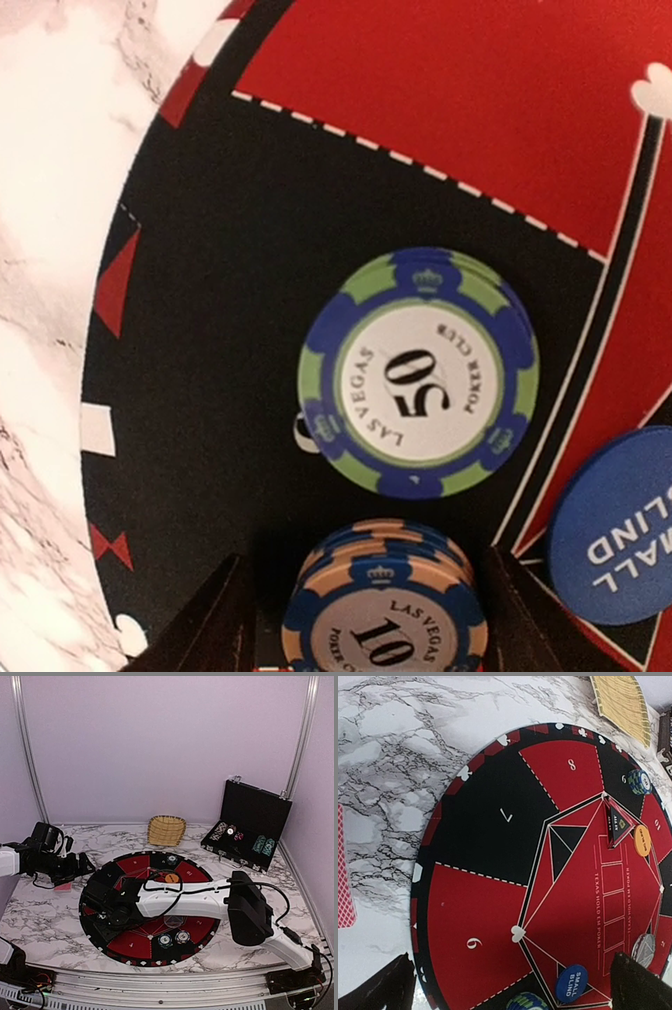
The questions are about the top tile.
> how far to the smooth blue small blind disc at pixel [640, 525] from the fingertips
6.1 cm
